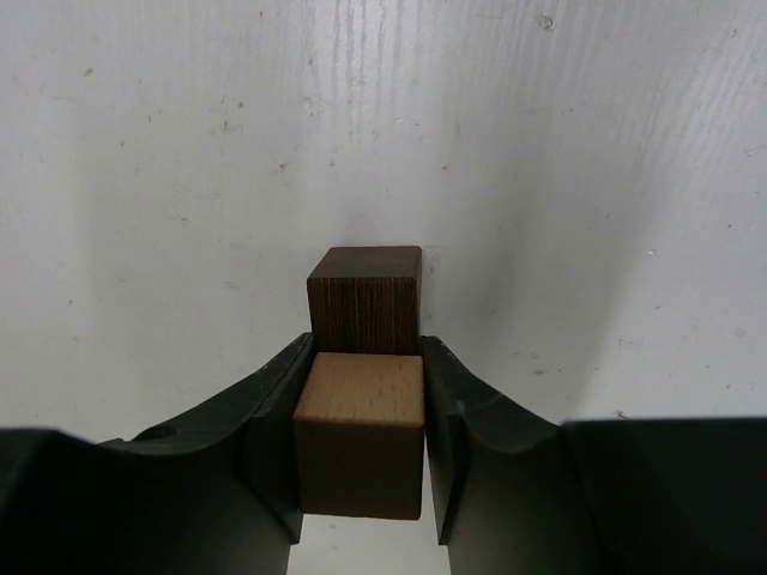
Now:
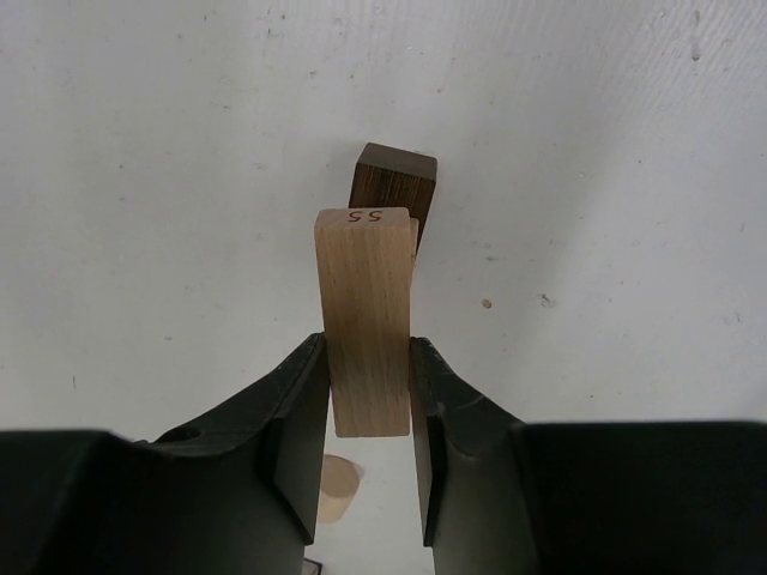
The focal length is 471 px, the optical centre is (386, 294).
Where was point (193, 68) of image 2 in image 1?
[141, 179]
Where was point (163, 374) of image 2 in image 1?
hidden
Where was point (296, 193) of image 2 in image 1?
[279, 313]
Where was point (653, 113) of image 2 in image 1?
[739, 160]
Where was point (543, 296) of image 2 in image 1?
[619, 414]
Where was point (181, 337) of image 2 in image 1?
hidden
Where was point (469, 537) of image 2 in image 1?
on the gripper
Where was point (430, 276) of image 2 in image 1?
hidden
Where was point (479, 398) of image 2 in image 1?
on the gripper
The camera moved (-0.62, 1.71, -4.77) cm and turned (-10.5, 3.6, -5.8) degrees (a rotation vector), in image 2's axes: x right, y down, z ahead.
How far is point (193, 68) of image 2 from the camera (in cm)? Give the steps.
Match in image 1: (141, 179)
Lens distortion: small
With the camera's turn undone = (141, 179) rotated by (10.5, -3.6, 5.8) degrees = (102, 47)
Parallax in x = 102 - 193 = -91 px
Pixels from centre = 102 - 386 = -284 px
Depth = (focal length · move right - pixels from centre · move ahead) / parallax = (471 · (-0.62) - (-284) · (-4.77)) / (-91) = (-292.02 - 1354.68) / (-91) = -1646.7 / (-91) = 18.1 cm
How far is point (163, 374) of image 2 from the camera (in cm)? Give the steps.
Match in image 1: hidden, so can't triangulate
Depth ≈ 27.3 cm
